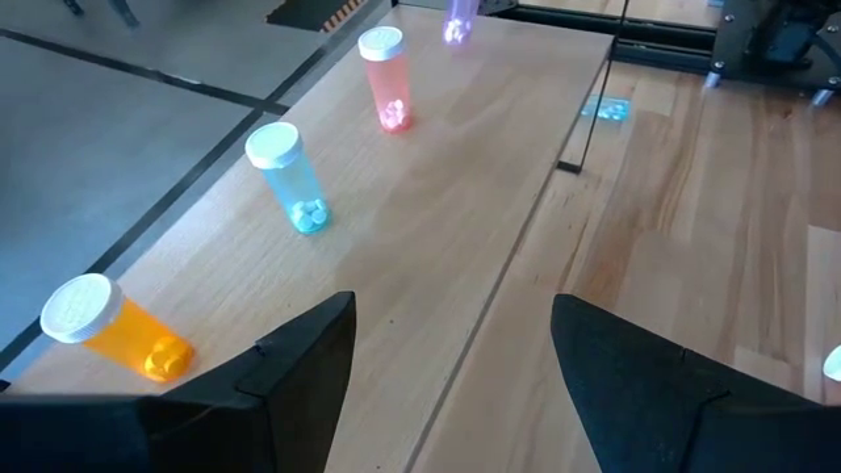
<question>If someone meant to list the salmon-red bottle @ (381, 40) and the orange bottle @ (92, 317) from right to left but mistakenly went left to right, which would they name first, the orange bottle @ (92, 317) or the salmon-red bottle @ (381, 40)?</question>
<answer>the orange bottle</answer>
<question>Does moving the orange bottle @ (92, 317) to the image centre require decreasing its x-coordinate?</question>
<answer>no</answer>
<question>Someone directly behind the camera, looking where it looks, wants to face the cap @ (276, 143). Should they turn left or right?</question>
<answer>left</answer>
<question>If the gripper is at the image centre, which way, right or left, must it move in the image to get away from the cap @ (276, 143)?</question>
<answer>right</answer>
<question>To crop the salmon-red bottle @ (381, 40) out of the photo while keeping the cap @ (276, 143), which edge should you trim from: bottom or top?</question>
<answer>top</answer>
